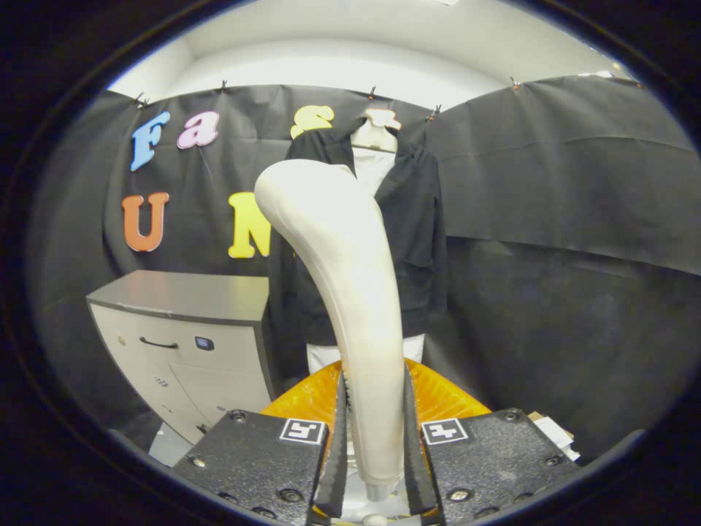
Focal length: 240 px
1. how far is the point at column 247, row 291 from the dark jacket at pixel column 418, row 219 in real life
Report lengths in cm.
49.9 cm
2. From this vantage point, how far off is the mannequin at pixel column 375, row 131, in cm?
54.2 cm
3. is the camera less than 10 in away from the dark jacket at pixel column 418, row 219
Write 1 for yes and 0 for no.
0
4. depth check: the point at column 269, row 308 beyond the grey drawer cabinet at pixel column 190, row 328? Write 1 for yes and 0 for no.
1
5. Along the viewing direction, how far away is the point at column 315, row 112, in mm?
865 mm
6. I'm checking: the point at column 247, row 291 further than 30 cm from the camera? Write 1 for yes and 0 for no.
1
